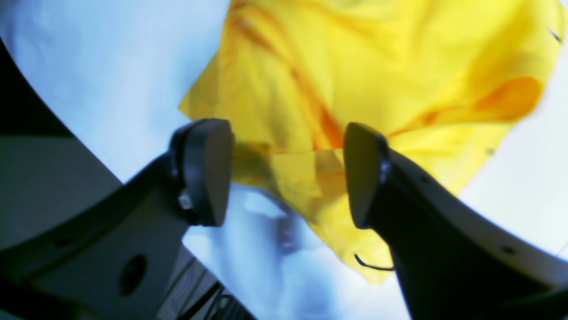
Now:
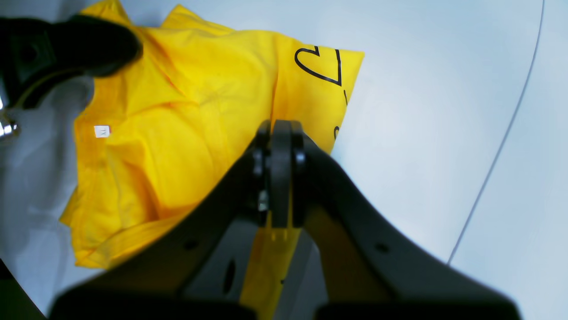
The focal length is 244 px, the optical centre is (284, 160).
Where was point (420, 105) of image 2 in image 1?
out of view
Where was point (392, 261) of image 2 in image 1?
on the gripper
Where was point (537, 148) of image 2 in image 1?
out of view
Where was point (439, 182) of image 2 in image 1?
out of view
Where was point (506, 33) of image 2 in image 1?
out of view
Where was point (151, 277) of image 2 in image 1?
on the gripper
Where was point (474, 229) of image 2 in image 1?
out of view
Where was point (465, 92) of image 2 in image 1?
out of view
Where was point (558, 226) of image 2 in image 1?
out of view
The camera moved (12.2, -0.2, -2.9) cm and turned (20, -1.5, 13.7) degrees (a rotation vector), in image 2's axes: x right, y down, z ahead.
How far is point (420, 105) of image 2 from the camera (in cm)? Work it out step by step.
Match in image 1: out of view, so can't triangulate
Depth ≈ 20.7 cm
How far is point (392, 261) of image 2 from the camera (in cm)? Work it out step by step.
Match in image 1: it moves with the camera, so can't triangulate
Depth ≈ 5.4 cm
